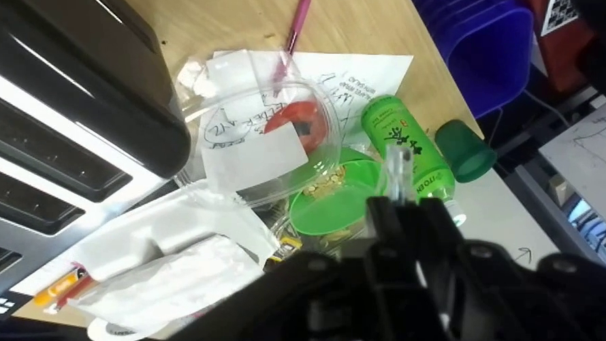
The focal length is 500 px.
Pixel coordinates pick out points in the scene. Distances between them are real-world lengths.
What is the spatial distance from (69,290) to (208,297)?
0.666ft

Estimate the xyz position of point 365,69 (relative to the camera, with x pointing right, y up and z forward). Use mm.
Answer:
(83, 132, 654)

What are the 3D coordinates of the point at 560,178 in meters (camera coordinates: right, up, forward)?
(0.663, -0.020, 1.265)

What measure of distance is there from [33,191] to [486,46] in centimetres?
103.9

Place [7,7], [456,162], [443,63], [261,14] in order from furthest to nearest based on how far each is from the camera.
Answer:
[456,162], [443,63], [261,14], [7,7]

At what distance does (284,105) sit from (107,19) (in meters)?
0.268

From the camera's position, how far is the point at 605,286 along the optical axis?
0.111 m

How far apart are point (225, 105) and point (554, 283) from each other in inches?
20.52

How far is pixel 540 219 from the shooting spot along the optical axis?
131.3 centimetres

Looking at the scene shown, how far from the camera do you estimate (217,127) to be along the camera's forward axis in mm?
620

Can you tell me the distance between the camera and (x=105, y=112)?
13.38 inches

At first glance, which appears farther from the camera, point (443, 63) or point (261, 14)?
point (443, 63)

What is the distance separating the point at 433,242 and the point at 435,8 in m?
0.984

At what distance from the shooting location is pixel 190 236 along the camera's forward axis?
1.953 ft

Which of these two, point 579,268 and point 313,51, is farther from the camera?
point 313,51

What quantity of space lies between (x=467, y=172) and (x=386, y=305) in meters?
0.723

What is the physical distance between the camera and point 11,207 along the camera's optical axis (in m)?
0.362

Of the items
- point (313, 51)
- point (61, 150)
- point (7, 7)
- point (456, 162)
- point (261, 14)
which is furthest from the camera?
point (456, 162)

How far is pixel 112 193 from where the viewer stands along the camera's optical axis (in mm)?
388

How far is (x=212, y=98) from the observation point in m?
0.591

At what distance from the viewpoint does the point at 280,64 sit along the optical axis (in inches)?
23.11

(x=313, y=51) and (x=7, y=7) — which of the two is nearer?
(x=7, y=7)

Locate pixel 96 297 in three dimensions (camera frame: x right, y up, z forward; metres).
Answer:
(-0.258, -0.159, 0.634)
